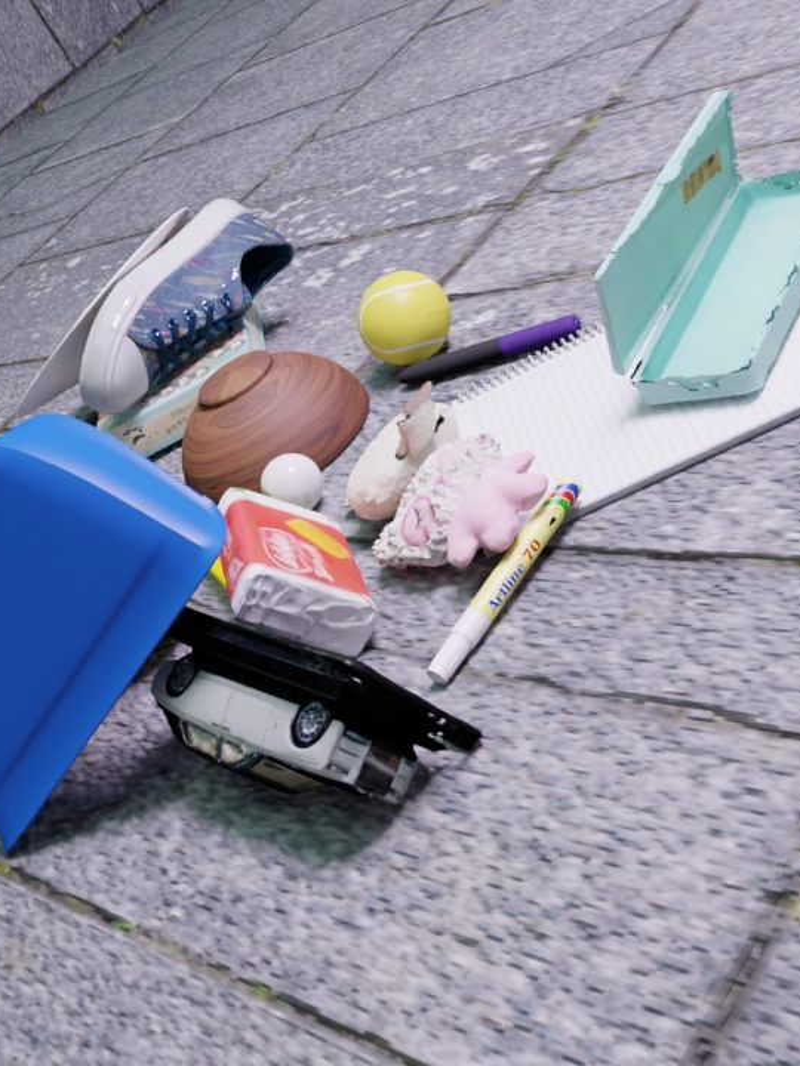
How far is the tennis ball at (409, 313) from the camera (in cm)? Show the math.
Edges: (403, 270), (403, 367)
Actual size parallel to the image plane ≈ 6.8 cm
Size in the image = 367 - 270 = 97 px
Focal length ≈ 1360 px
Depth = focal length · actual size / size in the image = 1360 · 6.8 / 97 = 95.3 cm
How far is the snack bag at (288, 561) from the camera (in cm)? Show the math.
Edges: (218, 558), (378, 612)
Actual size parallel to the image plane ≈ 9.4 cm
Size in the image = √((378 - 218)² + (612 - 558)²) = 169 px
Depth = focal length · actual size / size in the image = 1360 · 9.4 / 169 = 75.6 cm
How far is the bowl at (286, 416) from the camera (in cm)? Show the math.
Edges: (181, 460), (369, 396)
Actual size parallel to the image plane ≈ 14.1 cm
Size in the image = √((369 - 181)² + (460 - 396)²) = 199 px
Depth = focal length · actual size / size in the image = 1360 · 14.1 / 199 = 96.4 cm
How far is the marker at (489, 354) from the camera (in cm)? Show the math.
Edges: (399, 380), (581, 323)
Actual size parallel to the image plane ≈ 12.7 cm
Size in the image = √((581 - 399)² + (380 - 323)²) = 191 px
Depth = focal length · actual size / size in the image = 1360 · 12.7 / 191 = 90.4 cm
